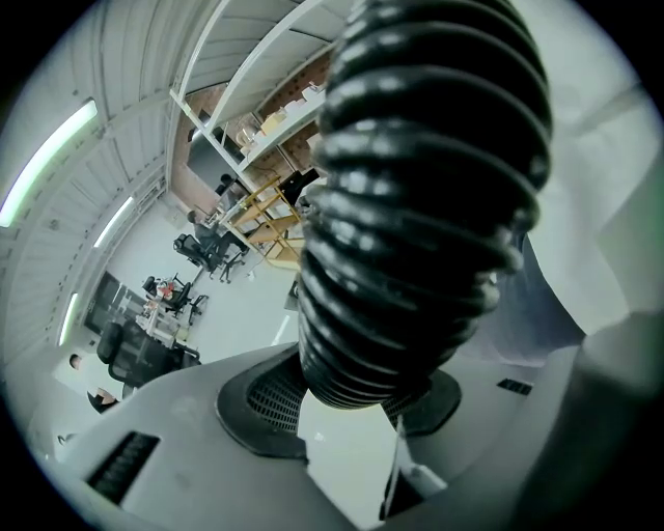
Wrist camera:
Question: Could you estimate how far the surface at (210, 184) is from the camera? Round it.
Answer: The surface at (210, 184) sits about 70 inches away.

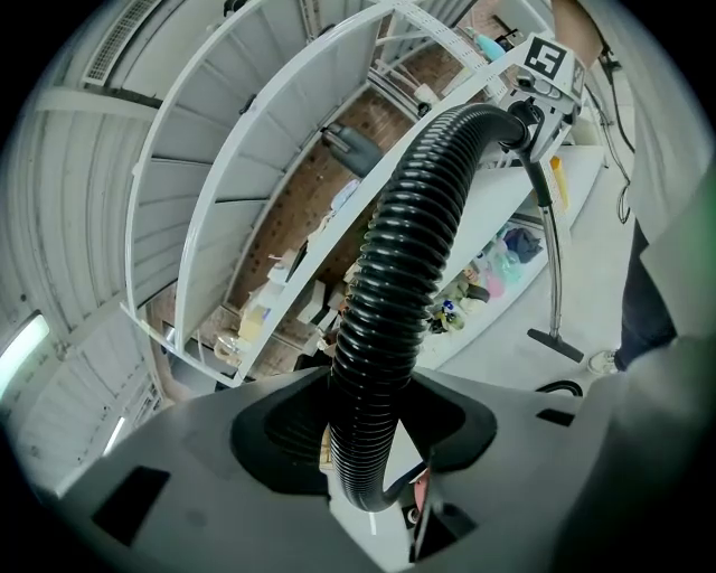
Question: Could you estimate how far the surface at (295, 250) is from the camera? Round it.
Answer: The surface at (295, 250) sits about 46 inches away.

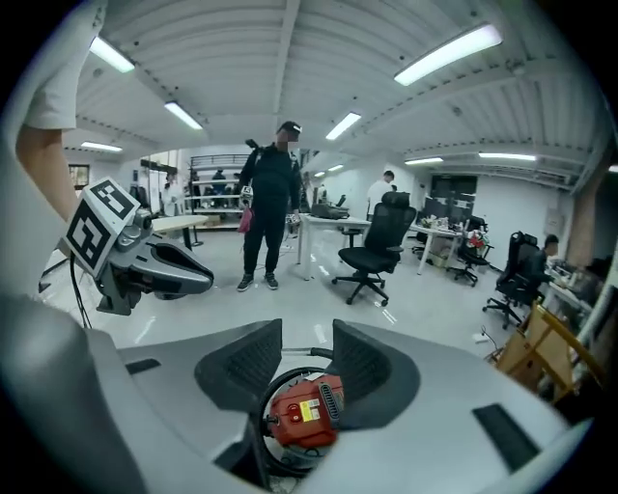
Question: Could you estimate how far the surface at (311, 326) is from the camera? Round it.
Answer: The surface at (311, 326) sits about 44 inches away.

